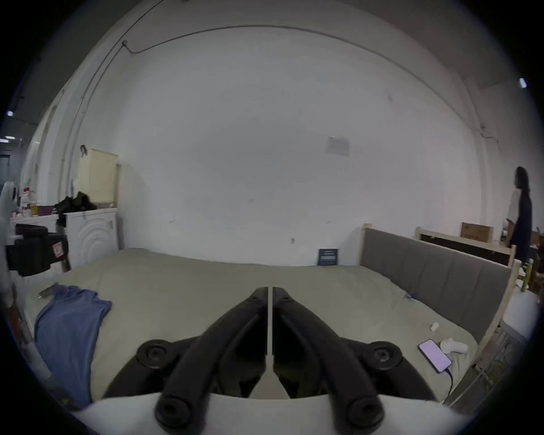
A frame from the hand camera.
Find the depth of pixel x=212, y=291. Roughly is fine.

703 mm

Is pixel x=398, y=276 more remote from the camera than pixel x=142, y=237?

nope

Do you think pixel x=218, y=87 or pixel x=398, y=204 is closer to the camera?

pixel x=218, y=87

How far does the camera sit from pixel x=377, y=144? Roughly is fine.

1204 mm

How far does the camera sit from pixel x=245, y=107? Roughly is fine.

1109 mm

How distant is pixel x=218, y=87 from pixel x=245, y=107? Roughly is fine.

356 mm

